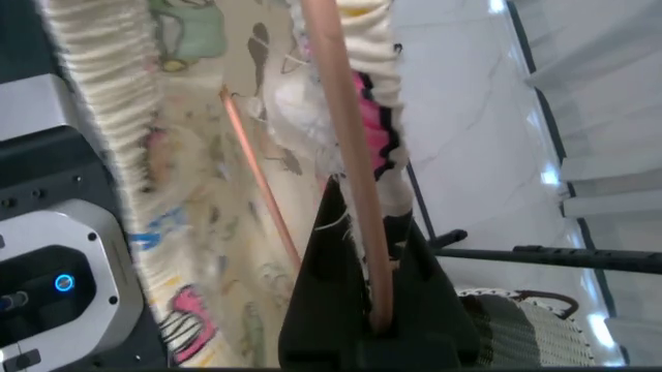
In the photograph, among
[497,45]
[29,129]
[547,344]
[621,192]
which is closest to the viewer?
[29,129]

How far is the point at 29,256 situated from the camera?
30.9 centimetres

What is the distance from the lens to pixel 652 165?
3.568 feet

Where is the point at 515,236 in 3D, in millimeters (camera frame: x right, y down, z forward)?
(725, 193, 1287)

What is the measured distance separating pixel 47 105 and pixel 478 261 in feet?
4.225

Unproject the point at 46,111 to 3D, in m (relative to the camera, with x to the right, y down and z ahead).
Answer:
(-0.260, -0.069, 0.305)

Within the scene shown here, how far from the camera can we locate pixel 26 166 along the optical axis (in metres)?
0.318

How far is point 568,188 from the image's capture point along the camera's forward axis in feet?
4.454

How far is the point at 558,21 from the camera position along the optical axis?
4.246 ft

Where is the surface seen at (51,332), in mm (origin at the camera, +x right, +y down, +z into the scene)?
(-251, 133, 300)

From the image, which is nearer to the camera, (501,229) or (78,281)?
(78,281)

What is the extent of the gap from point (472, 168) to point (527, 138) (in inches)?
12.20

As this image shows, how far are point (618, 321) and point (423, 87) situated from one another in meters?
1.191

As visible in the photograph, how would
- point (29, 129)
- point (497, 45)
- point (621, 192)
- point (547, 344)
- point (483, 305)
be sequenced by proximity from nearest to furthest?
1. point (29, 129)
2. point (547, 344)
3. point (483, 305)
4. point (621, 192)
5. point (497, 45)

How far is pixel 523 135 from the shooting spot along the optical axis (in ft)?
4.483

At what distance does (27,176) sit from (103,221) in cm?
8.7

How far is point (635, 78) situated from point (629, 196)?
0.404m

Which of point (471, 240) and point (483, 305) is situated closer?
point (483, 305)

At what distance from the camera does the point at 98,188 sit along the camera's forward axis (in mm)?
333

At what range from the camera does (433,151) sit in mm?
1246

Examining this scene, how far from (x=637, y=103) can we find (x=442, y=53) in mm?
683

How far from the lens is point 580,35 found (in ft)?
4.051

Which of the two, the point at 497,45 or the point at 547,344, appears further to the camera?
the point at 497,45
